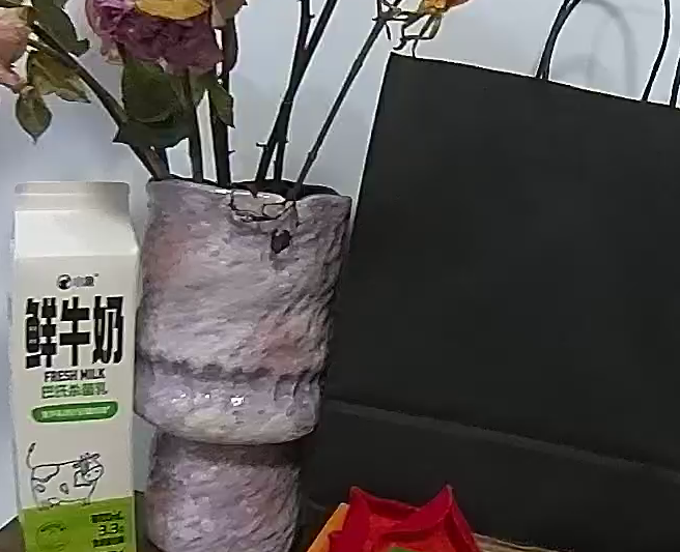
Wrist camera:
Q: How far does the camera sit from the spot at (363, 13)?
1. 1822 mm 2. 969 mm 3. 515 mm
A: 3.
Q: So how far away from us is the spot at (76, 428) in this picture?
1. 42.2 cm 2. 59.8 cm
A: 1.
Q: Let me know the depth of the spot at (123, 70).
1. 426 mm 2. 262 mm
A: 1.
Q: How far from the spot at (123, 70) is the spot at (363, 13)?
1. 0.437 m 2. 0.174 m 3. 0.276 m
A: 2.
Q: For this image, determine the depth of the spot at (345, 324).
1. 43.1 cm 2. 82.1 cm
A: 1.
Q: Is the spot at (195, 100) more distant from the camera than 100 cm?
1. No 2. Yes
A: 1.
